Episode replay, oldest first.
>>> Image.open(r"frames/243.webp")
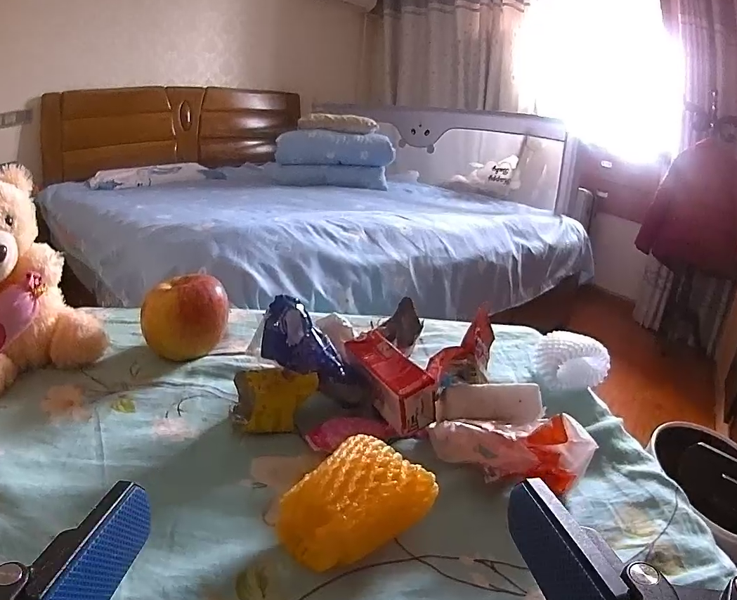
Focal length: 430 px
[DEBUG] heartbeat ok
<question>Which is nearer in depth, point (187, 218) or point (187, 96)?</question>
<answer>point (187, 218)</answer>
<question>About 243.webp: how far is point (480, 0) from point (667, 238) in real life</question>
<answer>204 centimeters</answer>
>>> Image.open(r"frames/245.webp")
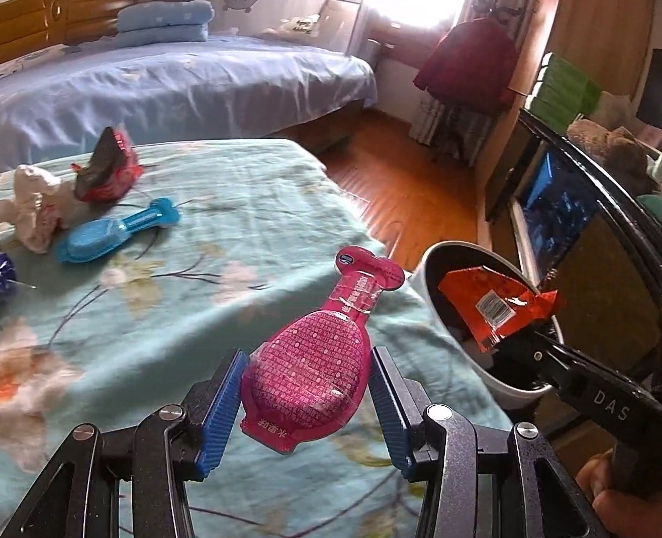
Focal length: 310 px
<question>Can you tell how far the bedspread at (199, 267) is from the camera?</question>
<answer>20 centimeters</answer>
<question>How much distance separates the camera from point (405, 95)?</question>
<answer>224 centimeters</answer>
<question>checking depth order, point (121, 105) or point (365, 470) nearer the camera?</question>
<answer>point (365, 470)</answer>
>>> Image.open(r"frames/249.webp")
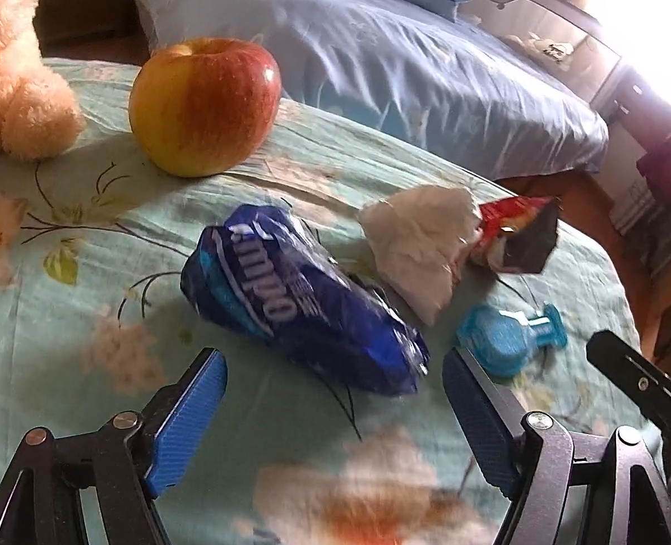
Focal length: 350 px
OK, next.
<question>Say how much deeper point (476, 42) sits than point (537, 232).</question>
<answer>81 centimeters</answer>
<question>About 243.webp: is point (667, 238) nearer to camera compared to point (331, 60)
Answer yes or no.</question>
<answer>yes</answer>
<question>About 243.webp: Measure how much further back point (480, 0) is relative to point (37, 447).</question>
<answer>226 centimeters</answer>
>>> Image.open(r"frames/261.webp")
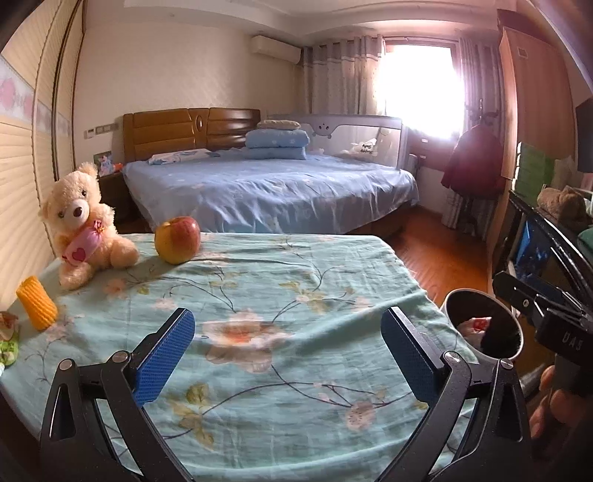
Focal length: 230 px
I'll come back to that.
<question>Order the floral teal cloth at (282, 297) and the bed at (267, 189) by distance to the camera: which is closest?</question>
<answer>the floral teal cloth</answer>
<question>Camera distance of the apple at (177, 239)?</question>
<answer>37 centimeters</answer>
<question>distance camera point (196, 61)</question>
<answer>192 centimeters</answer>
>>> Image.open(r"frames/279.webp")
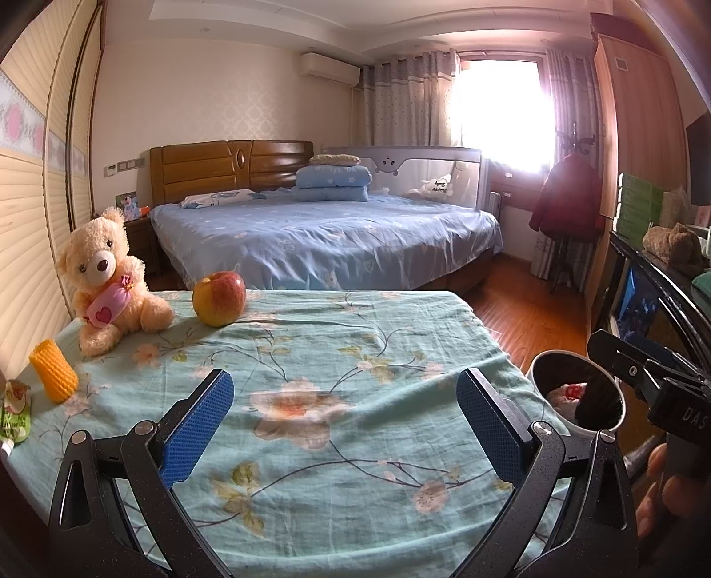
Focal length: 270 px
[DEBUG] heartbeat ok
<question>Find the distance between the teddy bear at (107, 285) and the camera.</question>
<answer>30 centimeters</answer>
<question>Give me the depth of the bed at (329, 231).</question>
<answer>78 centimeters</answer>
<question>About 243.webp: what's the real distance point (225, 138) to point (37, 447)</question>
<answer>269 centimeters</answer>
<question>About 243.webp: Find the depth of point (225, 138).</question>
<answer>259 centimeters</answer>
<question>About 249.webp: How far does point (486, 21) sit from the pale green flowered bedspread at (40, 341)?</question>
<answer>239 centimeters</answer>
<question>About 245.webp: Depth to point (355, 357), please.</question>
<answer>11 centimeters</answer>
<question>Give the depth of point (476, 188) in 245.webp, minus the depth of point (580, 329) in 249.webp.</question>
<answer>165 centimeters</answer>
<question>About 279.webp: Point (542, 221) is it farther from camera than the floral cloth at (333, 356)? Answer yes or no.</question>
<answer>yes</answer>
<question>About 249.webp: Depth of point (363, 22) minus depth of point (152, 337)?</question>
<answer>22 centimeters</answer>
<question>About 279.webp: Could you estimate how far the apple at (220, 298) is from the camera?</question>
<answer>39 centimeters</answer>
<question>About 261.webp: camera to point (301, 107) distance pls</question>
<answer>305 centimeters</answer>
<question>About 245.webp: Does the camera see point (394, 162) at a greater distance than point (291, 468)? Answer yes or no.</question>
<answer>yes</answer>
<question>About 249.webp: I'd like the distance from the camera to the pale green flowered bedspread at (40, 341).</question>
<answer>11 centimeters</answer>
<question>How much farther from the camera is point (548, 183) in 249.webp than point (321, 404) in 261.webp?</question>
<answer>94 centimeters</answer>
